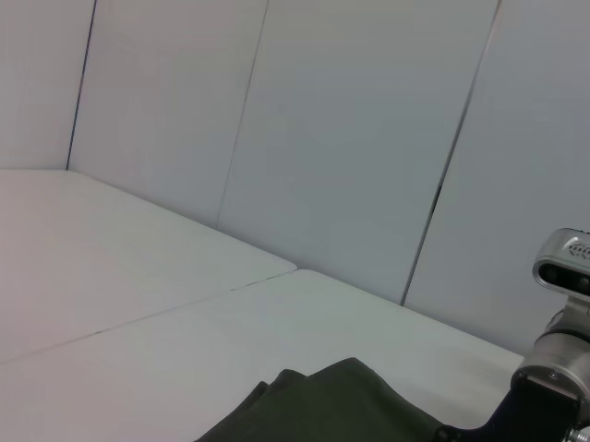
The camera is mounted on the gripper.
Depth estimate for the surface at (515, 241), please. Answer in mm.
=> 812 mm
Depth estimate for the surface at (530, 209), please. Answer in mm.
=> 800 mm
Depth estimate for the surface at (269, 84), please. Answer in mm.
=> 958 mm
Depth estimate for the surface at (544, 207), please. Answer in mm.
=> 792 mm
